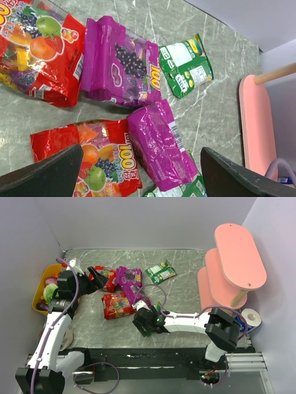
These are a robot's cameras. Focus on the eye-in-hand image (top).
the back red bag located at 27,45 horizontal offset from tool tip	16.5 cm left
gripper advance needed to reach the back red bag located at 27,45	18.7 cm
